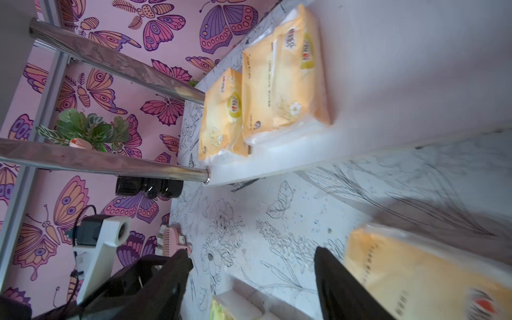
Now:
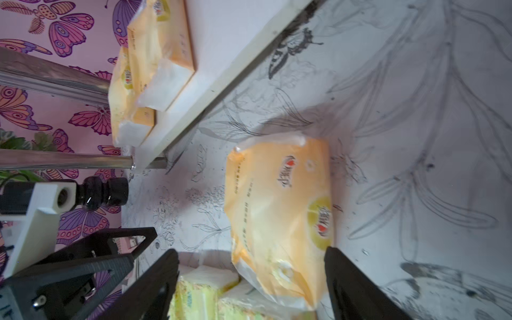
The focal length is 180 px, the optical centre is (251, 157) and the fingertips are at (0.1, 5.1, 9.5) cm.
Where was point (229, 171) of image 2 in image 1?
[353, 253]
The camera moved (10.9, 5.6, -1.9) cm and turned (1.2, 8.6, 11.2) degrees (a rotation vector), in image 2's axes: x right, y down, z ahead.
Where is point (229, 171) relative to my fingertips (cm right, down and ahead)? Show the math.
Same point in image 1: (353, 253)
Lens distortion: small
Without the rotation = (353, 253) rotated by (-1.2, -8.6, -11.2) degrees = (336, 233)
Parallax in x = 336 - 229 = 107 px
Pixels from centre = 336 - 251 = 85 px
Depth = (focal length * move right - pixels from centre * move ahead) / parallax = (180 * 10.9 - 85 * (-1.9)) / 107 = (1962 - (-161.5)) / 107 = 2123.5 / 107 = 19.8 cm
Right of the camera = (x - centre x) * depth / focal length = (229 - 251) * 19.8 / 180 = -2.4 cm
Down from the camera = (y - centre y) * depth / focal length = (171 - 157) * 19.8 / 180 = 1.5 cm
Offset = (right, down, depth) - fingertips = (-2.4, 1.5, 19.8) - (0.1, 5.1, 9.5) = (-2.5, -3.6, 10.3) cm
Between the fingers? no
